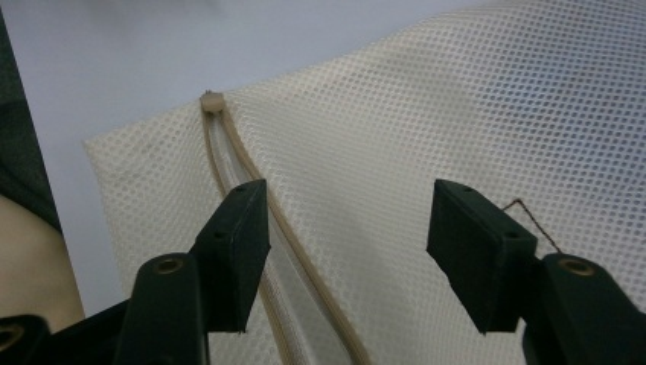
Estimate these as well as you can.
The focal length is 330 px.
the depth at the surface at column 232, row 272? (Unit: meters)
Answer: ~0.070 meters
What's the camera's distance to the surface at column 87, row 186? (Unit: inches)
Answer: ~6.8 inches
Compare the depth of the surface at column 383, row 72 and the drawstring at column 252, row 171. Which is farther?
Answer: the surface at column 383, row 72
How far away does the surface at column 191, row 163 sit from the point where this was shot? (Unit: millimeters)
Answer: ~180 millimeters
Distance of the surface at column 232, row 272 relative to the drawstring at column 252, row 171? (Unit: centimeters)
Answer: ~11.2 centimeters
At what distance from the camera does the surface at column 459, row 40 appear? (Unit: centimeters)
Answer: ~20.8 centimeters
